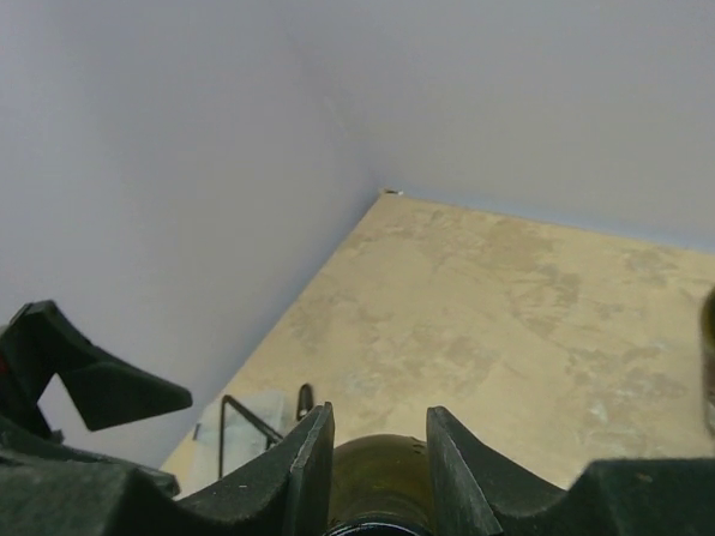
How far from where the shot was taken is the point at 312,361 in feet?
2.633

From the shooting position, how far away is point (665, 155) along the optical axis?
55.5cm

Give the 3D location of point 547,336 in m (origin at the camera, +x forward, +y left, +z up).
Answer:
(0.631, -0.237, -0.085)

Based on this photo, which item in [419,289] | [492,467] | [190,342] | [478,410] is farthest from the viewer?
[190,342]

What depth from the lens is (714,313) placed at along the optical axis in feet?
1.174

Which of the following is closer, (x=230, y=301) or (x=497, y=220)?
(x=497, y=220)

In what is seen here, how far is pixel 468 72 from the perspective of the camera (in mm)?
655

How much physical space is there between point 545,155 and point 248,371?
0.561 m

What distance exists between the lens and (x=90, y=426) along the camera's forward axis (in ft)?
1.247

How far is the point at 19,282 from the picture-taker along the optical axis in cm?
67.3

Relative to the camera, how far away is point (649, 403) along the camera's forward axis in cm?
52.2

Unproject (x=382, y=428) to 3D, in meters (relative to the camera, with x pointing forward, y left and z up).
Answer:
(0.664, -0.032, -0.207)

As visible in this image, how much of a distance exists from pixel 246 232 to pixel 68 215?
0.259 meters

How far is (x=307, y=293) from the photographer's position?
36.08 inches

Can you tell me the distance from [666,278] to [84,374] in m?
0.611

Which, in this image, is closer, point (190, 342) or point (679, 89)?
point (679, 89)

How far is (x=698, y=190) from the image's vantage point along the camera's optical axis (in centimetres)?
55.9

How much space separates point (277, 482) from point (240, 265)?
2.667 feet

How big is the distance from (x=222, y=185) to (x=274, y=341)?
0.265 meters

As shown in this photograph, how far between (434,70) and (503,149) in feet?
0.464

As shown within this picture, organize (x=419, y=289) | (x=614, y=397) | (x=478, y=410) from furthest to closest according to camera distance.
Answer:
(x=419, y=289) → (x=478, y=410) → (x=614, y=397)

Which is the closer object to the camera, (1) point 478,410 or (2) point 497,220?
(1) point 478,410

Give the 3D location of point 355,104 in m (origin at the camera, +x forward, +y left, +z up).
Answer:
(0.870, 0.002, 0.269)
